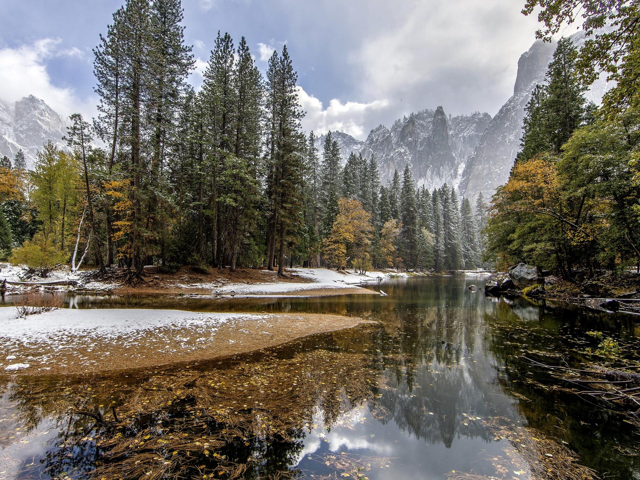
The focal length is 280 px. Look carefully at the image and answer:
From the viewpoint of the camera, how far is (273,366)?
21.7 ft

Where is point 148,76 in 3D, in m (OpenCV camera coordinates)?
(-11.87, -11.15, 17.90)

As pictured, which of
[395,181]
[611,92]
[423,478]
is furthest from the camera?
[395,181]

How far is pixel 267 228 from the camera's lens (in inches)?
1195

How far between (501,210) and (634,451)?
87.2 feet

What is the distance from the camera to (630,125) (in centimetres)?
1681

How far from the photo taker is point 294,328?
1042 cm

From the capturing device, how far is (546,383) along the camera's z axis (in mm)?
6918

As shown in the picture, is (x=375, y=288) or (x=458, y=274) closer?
(x=375, y=288)

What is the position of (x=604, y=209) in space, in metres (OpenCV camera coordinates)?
(16.32, -1.80, 19.40)

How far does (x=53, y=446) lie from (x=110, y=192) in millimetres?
18886

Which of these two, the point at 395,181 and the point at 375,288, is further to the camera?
the point at 395,181

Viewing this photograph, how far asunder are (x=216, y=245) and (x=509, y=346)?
21.7m

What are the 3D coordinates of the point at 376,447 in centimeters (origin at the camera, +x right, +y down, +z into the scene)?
(73, 292, 416)

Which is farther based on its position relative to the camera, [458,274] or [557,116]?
[458,274]

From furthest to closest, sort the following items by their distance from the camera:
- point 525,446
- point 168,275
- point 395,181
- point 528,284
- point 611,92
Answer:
point 395,181 > point 528,284 > point 168,275 > point 611,92 > point 525,446

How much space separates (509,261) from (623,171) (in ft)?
55.3

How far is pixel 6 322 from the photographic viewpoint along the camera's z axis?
23.9 feet

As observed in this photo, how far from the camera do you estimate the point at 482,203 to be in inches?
3417

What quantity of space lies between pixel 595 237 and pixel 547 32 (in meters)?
16.8

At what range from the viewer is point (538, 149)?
2873cm

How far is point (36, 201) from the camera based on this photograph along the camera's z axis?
25542 mm

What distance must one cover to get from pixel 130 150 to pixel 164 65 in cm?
673
